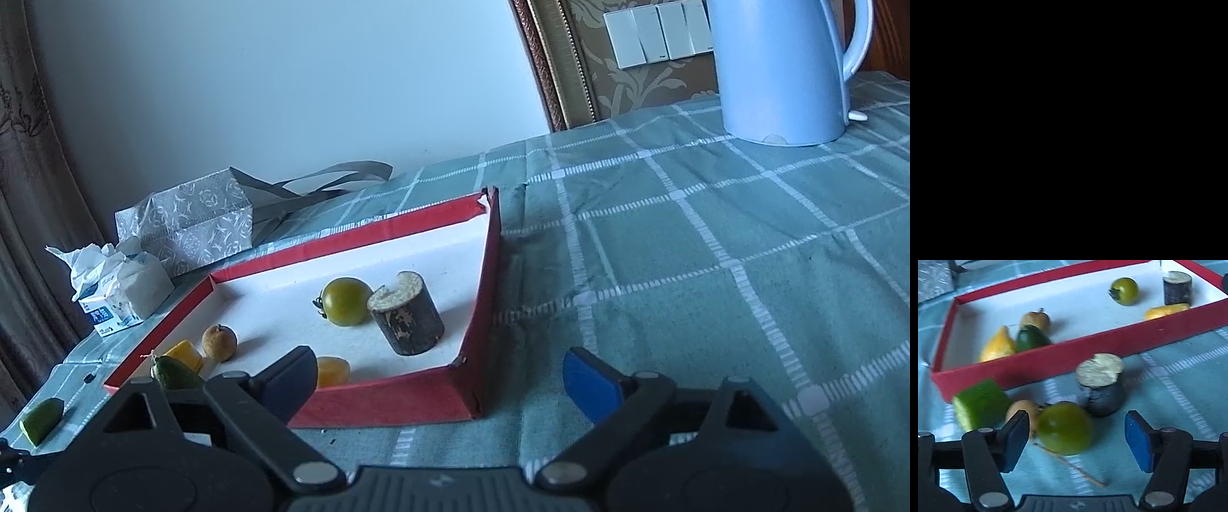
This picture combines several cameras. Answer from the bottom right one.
In this image, is the spot at pixel (962, 341) over 64 centimeters away from the camera?

no

In this image, is the green round fruit near (1065, 429) over 40 centimeters away from the camera?

no

In this image, is the green tomato near (1125, 290) over 65 centimeters away from the camera?

no

In this image, is the red tray near (1088, 345) over 33 centimeters away from the camera?

no

In this image, is the spot at pixel (1176, 292) over 15 centimeters away from the camera?

yes

In this image, is the spot at pixel (919, 422) over 10 centimeters away from the camera?

yes

How far off is the spot at pixel (1118, 354) from whoever took this picture (centimeters)?

24.5 centimeters

Which of these is closer to the viewer: the spot at pixel (950, 404) or the spot at pixel (1079, 450)?

the spot at pixel (1079, 450)

